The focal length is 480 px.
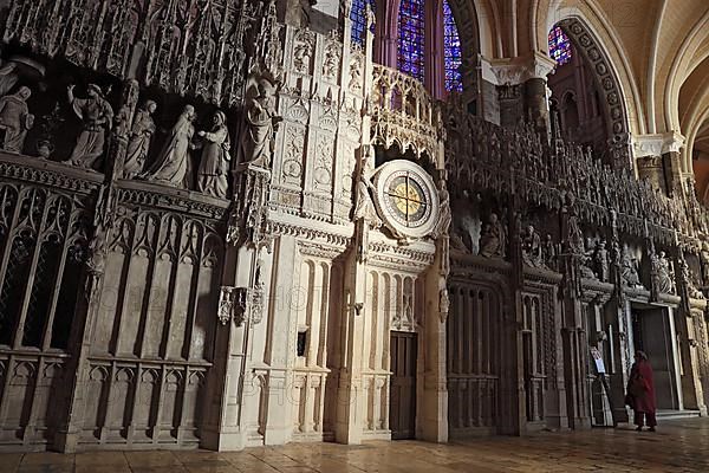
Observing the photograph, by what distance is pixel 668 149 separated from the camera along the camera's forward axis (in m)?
20.2

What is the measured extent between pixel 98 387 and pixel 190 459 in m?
1.96

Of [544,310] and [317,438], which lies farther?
[544,310]

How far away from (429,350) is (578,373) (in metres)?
5.56

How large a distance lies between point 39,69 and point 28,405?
5.26m

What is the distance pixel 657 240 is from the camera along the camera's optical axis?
58.1 feet

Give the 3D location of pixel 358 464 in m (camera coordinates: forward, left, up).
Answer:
(6.55, -0.06, -3.09)

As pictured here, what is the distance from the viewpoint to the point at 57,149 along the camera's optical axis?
8180mm

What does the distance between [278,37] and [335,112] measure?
6.23 feet

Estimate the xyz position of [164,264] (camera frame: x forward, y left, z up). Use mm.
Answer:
(8250, 3240, -474)

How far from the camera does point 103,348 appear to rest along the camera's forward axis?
295 inches

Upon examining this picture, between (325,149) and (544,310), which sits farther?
(544,310)

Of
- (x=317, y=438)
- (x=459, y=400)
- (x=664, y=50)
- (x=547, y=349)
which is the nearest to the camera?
(x=317, y=438)

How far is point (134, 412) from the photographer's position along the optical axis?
7.38 meters

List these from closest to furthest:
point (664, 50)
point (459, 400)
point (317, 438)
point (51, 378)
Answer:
point (51, 378) → point (317, 438) → point (459, 400) → point (664, 50)

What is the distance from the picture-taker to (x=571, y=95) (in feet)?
85.6

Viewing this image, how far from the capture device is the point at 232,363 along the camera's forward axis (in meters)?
7.95

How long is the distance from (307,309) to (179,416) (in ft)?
9.74

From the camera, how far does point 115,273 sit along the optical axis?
784cm

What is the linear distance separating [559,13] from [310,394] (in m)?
18.0

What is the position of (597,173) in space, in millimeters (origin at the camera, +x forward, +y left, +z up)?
(16250, -8172, 2127)

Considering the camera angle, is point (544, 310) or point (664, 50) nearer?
point (544, 310)

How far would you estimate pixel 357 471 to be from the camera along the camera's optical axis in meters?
6.01
